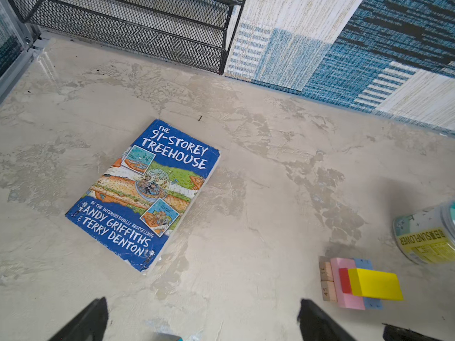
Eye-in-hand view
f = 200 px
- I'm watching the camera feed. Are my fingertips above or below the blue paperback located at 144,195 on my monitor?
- below
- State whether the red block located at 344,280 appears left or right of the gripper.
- right
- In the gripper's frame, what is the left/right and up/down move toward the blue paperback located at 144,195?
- left by 8.0 centimetres; down by 6.3 centimetres
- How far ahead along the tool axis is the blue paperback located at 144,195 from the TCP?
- about 18.4 centimetres
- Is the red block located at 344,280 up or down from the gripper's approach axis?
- down
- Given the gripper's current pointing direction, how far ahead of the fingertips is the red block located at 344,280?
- about 12.4 centimetres
